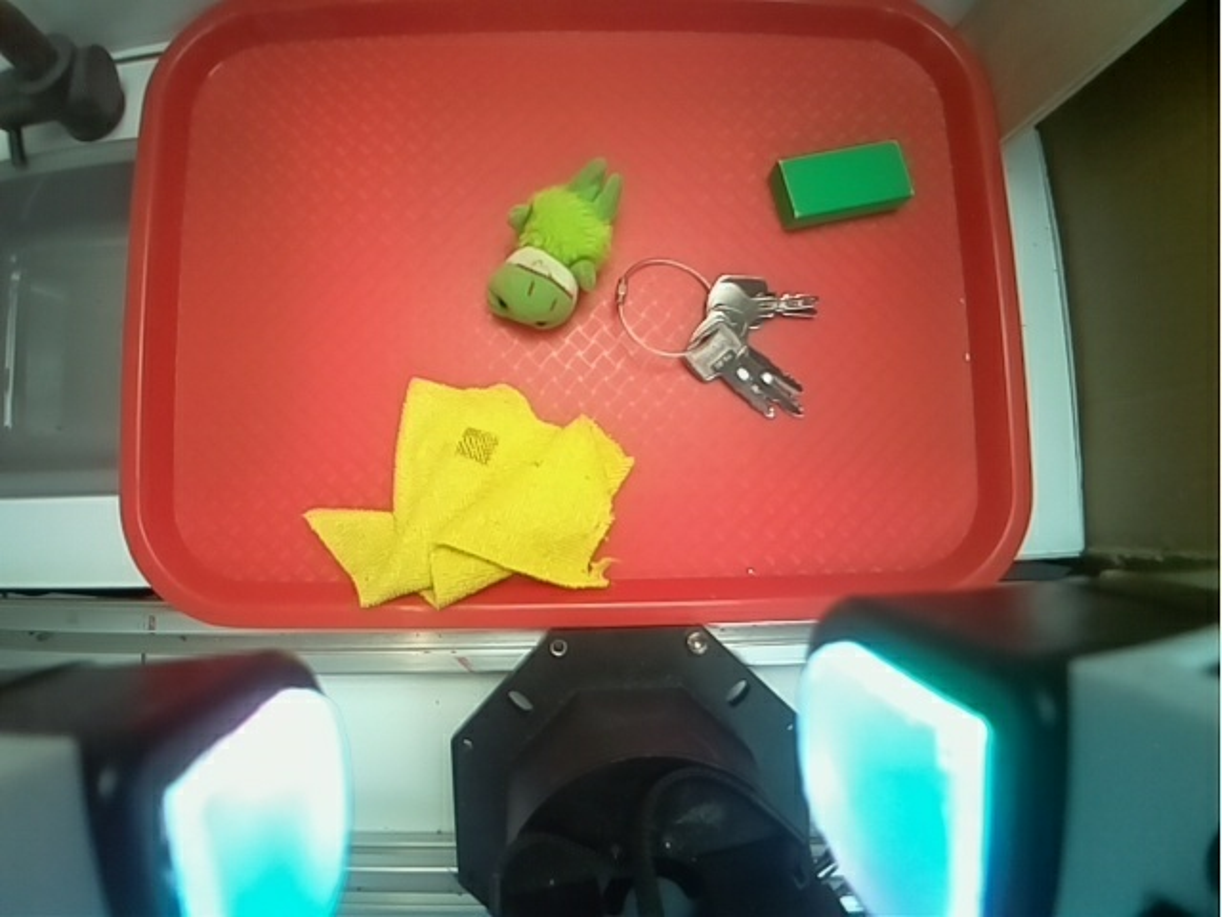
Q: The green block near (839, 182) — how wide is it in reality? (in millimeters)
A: About 32 millimeters, judging by the image.
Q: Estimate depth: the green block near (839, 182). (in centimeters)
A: I'd estimate 28.5 centimeters.
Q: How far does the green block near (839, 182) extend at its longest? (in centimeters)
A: Estimated 6.5 centimeters.
